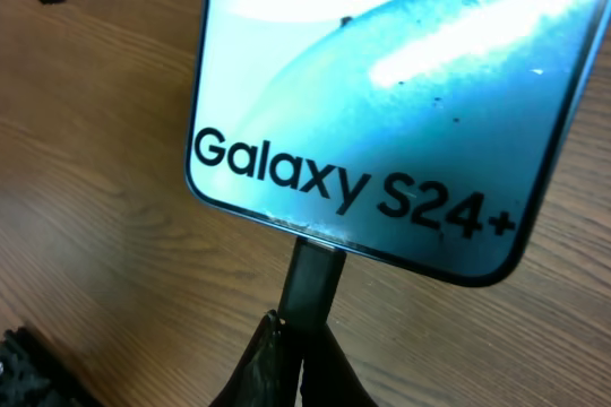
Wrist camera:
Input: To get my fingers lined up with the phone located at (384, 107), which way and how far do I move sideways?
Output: 1.5 cm to the right
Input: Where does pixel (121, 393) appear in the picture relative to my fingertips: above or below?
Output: below
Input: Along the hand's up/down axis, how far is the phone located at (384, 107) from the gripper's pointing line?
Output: 5.9 cm up
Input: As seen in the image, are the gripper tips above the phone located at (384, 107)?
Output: no
